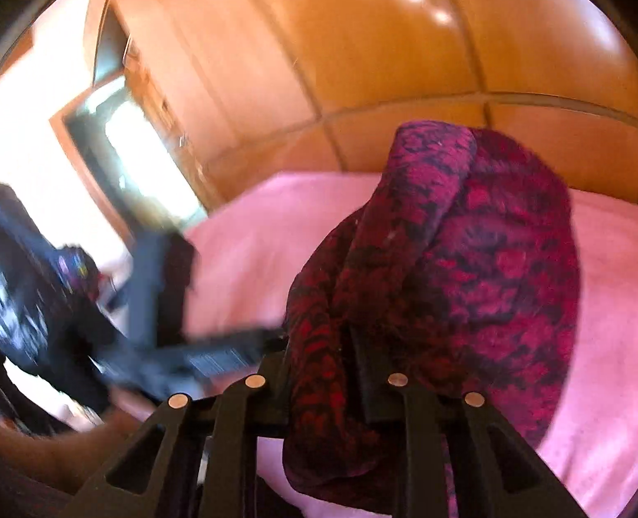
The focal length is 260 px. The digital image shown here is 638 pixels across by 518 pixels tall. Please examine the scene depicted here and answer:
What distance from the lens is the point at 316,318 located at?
111 mm

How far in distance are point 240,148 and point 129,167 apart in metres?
2.387

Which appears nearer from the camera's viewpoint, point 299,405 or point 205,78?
point 299,405

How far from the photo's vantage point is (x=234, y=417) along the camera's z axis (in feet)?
0.199

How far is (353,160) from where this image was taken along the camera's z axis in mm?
623

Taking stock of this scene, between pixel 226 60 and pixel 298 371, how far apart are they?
80.9 cm

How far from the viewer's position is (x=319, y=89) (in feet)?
1.673

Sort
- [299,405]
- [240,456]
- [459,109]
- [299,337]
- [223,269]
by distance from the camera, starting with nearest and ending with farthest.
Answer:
[240,456], [299,405], [299,337], [459,109], [223,269]

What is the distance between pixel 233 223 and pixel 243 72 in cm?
45.7

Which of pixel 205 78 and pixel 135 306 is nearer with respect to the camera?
pixel 135 306

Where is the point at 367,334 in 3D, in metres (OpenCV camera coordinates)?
(0.021, 0.032, 0.104)

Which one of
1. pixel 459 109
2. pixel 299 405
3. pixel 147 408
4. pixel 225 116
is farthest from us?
pixel 225 116

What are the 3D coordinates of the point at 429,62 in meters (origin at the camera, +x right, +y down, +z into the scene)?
(0.205, -0.371, 0.334)

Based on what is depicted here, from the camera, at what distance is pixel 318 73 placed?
0.472 m

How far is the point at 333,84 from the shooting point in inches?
19.09

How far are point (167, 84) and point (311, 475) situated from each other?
3.878ft

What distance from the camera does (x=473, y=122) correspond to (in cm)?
37.8

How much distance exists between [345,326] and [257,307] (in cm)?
29.7

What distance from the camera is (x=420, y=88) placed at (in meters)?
0.391

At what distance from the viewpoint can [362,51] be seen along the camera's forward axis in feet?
1.254

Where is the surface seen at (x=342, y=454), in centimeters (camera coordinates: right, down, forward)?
(0.7, 6.1, 6.2)

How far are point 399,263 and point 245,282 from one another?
37.4 centimetres

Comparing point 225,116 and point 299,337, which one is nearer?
point 299,337
